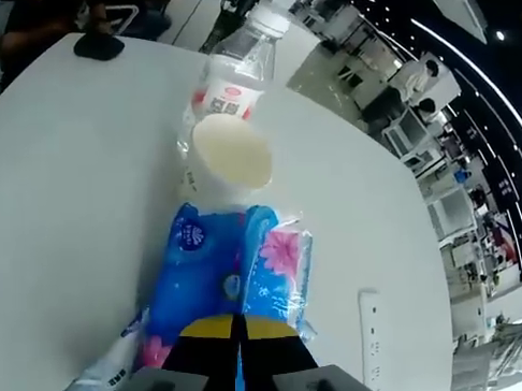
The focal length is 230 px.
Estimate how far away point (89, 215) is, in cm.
17.3
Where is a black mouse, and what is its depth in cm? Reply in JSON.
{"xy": [96, 45], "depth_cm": 24.0}
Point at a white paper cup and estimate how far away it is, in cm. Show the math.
Pixel: (229, 155)
Endpoints: (187, 156), (271, 168)
Size in the image = √((271 − 187)² + (168 − 156)²) = 85 px
Physical size ≈ 6.5 cm
Distance = focal length × physical size / size in the image = 230 × 6.5 / 85 = 17.6 cm
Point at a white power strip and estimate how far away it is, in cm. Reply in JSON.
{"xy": [367, 298], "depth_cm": 28.6}
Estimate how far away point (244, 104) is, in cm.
17.9
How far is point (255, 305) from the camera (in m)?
0.12
